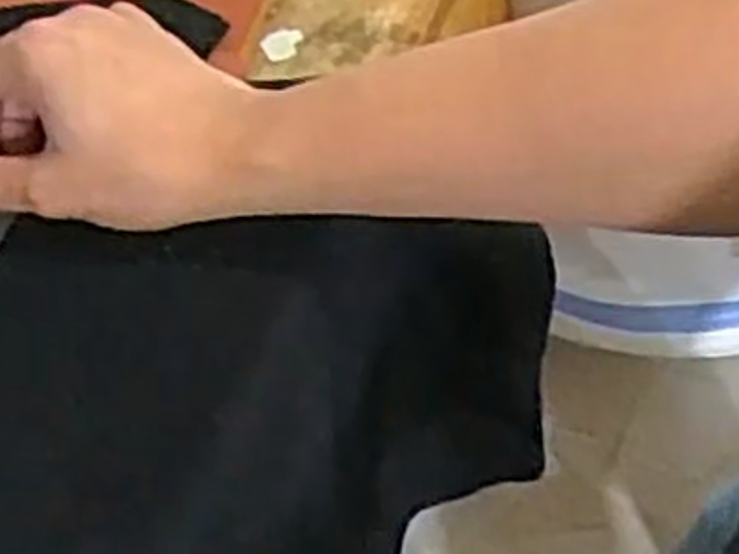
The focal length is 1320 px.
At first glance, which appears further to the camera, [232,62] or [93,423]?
[232,62]

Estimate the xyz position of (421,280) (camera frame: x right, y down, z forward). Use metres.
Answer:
(0.024, 0.002, 0.607)

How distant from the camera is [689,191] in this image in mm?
359

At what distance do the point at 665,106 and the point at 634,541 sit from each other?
1043 millimetres

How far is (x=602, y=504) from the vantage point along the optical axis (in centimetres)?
133.3

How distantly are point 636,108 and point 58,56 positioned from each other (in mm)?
204

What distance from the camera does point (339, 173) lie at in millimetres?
414

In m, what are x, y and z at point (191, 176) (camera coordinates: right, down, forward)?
(-0.059, -0.033, 0.436)

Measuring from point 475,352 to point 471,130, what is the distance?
0.880 feet

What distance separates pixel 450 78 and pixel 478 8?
1.311 feet

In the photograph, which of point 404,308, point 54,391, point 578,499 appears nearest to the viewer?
point 54,391

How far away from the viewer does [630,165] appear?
0.36 m

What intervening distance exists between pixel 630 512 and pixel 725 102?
3.440 ft

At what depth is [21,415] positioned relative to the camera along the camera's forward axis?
0.48 metres

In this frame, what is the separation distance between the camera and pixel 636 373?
135.9 cm

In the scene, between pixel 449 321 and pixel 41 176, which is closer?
pixel 41 176

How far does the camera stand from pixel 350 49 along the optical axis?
67.9 centimetres

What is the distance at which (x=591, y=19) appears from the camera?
1.200ft

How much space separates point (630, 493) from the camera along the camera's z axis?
133.6 cm

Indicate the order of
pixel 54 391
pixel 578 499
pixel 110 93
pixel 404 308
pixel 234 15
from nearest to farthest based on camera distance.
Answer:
pixel 110 93 → pixel 54 391 → pixel 404 308 → pixel 234 15 → pixel 578 499

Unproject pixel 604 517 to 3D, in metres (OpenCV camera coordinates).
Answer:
(0.236, 0.241, 1.328)

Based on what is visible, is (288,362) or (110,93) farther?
(288,362)
